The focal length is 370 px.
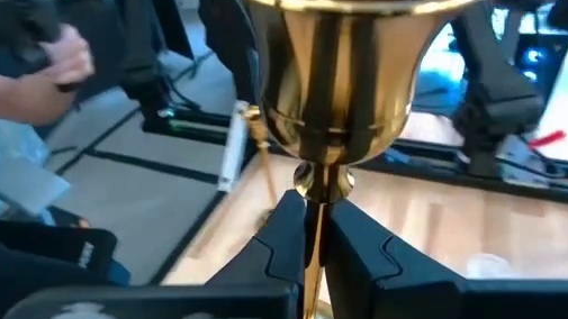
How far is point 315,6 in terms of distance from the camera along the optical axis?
2.19 inches

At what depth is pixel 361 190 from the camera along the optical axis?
563 mm

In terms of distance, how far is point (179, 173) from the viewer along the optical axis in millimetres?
1988

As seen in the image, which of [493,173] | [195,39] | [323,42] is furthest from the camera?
[195,39]

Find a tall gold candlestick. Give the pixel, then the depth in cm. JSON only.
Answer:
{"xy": [354, 55], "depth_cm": 6.1}

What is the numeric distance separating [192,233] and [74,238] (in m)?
0.506

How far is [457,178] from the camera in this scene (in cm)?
53.9

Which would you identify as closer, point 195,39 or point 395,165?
point 395,165

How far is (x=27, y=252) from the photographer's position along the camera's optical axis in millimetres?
851

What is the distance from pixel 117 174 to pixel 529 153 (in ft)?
6.531

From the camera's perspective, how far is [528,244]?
0.454m

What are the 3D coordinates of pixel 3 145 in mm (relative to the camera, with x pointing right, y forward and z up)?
(-1453, 1874, 73)

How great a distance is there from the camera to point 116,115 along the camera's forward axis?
2602 millimetres

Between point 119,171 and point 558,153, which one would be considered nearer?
point 558,153

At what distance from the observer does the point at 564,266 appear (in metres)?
0.425

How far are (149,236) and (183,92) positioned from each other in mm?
1359

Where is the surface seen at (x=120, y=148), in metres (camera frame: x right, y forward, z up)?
(-1.006, 2.250, 0.067)

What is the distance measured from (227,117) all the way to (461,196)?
44.3 centimetres
